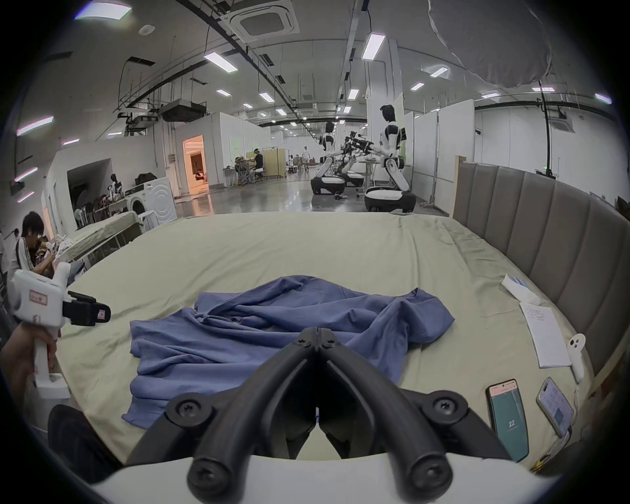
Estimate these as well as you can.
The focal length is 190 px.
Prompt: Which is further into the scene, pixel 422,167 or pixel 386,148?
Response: The more distant is pixel 422,167.

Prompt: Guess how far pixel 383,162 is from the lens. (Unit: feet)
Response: The depth is 7.4ft.

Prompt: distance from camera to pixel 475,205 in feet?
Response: Estimated at 2.2ft.

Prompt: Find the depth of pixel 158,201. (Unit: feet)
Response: 6.8ft or so.

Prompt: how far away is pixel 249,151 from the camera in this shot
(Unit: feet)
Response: About 23.2ft from the camera.

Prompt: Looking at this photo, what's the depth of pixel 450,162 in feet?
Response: Roughly 7.1ft from the viewpoint.

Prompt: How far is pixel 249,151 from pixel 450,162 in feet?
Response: 24.9ft or so.

